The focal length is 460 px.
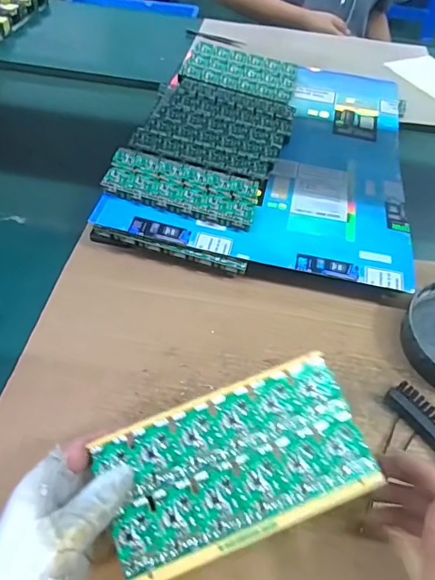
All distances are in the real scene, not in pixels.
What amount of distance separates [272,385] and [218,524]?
98 millimetres

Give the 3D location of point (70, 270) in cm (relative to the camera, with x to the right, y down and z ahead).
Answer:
(-17.0, -2.2, 52.9)

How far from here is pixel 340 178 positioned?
0.63 meters

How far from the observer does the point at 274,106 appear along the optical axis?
2.358 feet

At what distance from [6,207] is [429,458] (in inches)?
22.85

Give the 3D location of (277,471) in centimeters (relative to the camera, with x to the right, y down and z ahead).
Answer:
(4.0, 12.2, 30.5)

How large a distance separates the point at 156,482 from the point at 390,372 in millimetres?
278

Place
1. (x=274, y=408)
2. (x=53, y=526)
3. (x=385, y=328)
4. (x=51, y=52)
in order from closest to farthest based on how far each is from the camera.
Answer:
(x=53, y=526), (x=274, y=408), (x=385, y=328), (x=51, y=52)

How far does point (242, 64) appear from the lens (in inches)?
31.04

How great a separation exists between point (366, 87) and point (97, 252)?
556 millimetres

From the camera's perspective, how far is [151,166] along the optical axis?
0.57m

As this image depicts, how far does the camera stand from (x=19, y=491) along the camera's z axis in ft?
0.93

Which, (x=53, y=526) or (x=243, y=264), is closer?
(x=53, y=526)

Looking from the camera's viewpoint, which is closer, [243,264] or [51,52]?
[243,264]

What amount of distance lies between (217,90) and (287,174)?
203 mm

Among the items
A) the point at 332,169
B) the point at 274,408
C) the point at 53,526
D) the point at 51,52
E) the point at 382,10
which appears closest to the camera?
the point at 53,526

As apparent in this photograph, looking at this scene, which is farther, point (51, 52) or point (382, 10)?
point (382, 10)

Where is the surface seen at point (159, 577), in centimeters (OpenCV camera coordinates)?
(-3.7, 18.1, 28.3)

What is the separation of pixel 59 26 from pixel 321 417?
1.11 metres

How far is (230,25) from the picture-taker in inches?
40.55

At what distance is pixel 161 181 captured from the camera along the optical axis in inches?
21.73

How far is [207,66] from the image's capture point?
2.518 ft

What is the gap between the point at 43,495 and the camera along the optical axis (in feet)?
0.94
